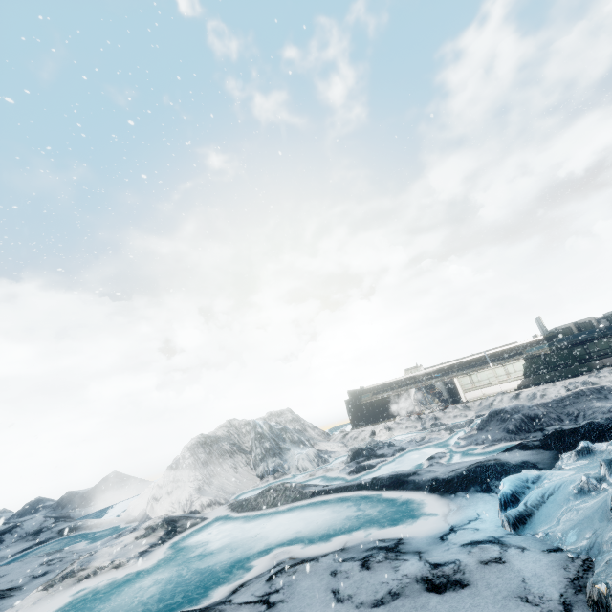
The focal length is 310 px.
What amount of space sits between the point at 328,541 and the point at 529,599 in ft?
24.5

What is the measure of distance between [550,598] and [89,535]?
31.9 meters

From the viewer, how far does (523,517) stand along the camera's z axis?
8.27 m

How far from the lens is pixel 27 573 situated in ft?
55.8

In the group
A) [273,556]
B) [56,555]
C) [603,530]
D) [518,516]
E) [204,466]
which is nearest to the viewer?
[603,530]

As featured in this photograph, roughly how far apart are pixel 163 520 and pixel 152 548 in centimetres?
293

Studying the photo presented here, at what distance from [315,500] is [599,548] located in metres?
13.4

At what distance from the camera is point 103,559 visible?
1546cm

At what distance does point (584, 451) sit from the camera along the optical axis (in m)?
10.1

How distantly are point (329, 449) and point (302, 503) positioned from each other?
15.8 metres

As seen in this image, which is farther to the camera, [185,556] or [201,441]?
[201,441]

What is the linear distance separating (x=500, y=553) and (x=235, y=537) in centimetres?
1269

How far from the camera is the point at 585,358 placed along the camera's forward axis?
30.0 meters

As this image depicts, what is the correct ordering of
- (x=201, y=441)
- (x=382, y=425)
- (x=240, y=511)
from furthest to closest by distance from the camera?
(x=382, y=425) → (x=201, y=441) → (x=240, y=511)

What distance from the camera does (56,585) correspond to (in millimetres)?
14023

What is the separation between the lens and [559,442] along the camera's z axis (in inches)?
502

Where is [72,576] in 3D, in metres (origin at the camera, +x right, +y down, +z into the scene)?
(-11.08, 12.81, 14.51)

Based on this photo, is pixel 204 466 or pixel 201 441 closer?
pixel 204 466

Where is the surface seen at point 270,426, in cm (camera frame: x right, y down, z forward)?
(-392, 1323, 3347)

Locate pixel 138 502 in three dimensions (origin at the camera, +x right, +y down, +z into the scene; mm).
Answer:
(-14688, 17199, 26781)

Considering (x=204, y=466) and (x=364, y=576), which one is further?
(x=204, y=466)

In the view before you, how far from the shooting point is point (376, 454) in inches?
913

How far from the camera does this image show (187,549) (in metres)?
15.2
